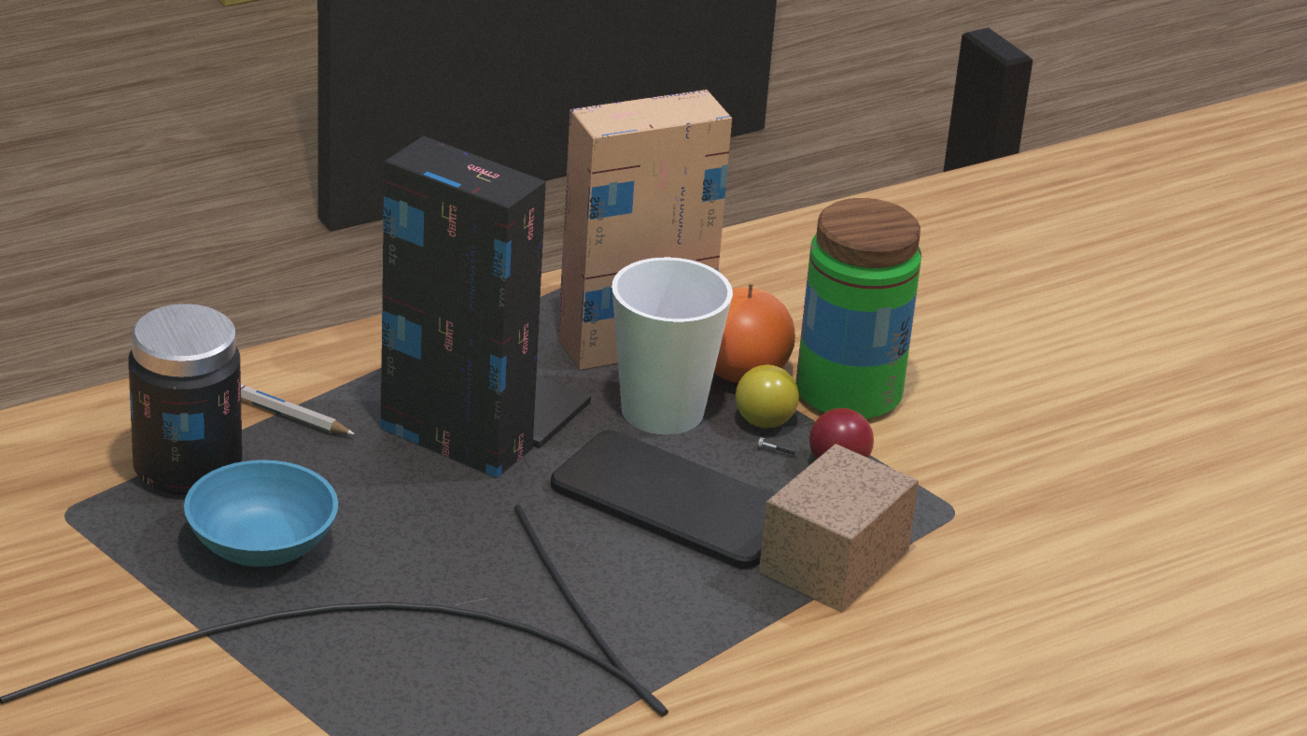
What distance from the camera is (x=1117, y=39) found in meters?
3.71

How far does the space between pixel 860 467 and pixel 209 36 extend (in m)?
2.04

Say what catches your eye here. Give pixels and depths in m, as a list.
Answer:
- cup (667, 340): 1.747 m

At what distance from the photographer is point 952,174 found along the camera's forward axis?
6.887 ft

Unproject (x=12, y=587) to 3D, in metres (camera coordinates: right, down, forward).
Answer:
(-0.364, 0.124, 1.630)

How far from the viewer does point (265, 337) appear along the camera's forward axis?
3.00 meters

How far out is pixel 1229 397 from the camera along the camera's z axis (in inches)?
73.78

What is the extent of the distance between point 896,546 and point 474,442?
26.4 cm

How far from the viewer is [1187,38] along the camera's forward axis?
12.213 feet

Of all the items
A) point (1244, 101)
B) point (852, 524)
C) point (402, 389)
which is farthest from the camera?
point (1244, 101)

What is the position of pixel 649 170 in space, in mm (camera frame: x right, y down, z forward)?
(-3, -123, 1787)

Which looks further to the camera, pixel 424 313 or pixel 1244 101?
pixel 1244 101

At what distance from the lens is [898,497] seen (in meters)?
1.67

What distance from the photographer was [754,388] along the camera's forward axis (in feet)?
5.86

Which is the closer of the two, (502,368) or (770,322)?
(502,368)

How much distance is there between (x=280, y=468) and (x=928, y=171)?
179.9cm

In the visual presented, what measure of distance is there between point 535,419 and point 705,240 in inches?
6.37

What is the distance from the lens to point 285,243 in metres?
3.16
